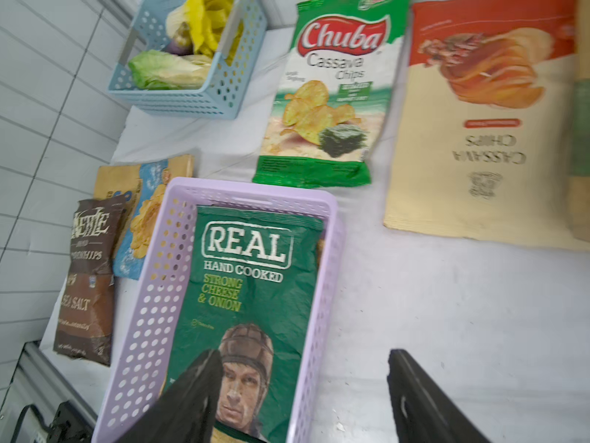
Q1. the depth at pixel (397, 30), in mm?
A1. ~332 millimetres

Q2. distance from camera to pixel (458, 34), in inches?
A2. ~12 inches

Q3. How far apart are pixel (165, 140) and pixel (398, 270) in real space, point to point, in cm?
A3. ~50 centimetres

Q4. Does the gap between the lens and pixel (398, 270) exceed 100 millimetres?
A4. yep

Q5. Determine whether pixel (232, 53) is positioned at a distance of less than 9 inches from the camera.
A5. nope

